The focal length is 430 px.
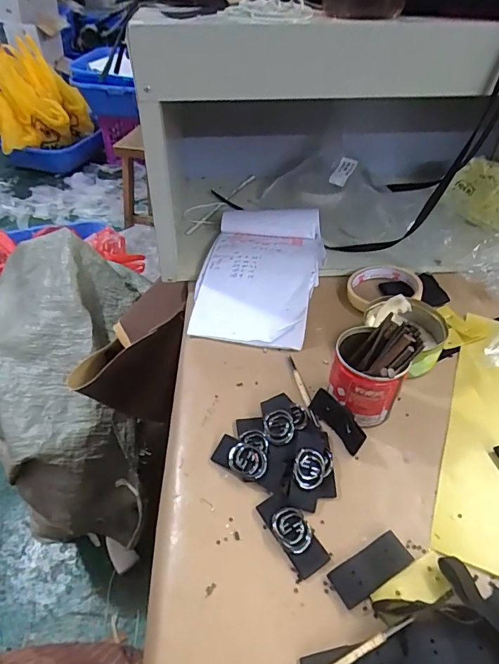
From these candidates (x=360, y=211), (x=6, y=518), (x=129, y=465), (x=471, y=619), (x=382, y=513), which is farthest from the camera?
(x=6, y=518)

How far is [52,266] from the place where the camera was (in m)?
0.934

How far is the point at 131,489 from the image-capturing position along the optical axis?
82.8cm

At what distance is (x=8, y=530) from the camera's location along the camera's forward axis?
1.025 meters

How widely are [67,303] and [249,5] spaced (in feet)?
2.056

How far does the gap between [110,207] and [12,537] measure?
70.23 inches

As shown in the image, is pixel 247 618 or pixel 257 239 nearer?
pixel 247 618

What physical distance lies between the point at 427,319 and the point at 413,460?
174 mm

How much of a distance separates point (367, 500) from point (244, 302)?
0.263m

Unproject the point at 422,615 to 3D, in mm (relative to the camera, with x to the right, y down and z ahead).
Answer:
(112, 184, 281)

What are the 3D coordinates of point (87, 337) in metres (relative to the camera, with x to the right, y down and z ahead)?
(-0.319, 0.012, 0.854)

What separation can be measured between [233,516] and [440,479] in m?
0.178

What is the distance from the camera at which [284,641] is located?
28.0 centimetres

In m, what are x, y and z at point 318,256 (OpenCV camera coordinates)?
(0.094, -0.103, 0.590)

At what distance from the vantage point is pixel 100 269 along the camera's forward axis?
100.2 centimetres

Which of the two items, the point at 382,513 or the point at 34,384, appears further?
the point at 34,384

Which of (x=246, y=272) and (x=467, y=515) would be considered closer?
(x=467, y=515)

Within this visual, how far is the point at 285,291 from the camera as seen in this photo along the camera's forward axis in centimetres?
52.8

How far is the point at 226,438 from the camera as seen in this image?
0.382m

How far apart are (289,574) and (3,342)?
0.782 metres

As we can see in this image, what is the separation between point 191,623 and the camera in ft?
0.936

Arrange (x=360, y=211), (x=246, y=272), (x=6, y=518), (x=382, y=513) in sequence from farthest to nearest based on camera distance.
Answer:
1. (x=6, y=518)
2. (x=360, y=211)
3. (x=246, y=272)
4. (x=382, y=513)

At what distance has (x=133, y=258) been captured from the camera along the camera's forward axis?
1506mm
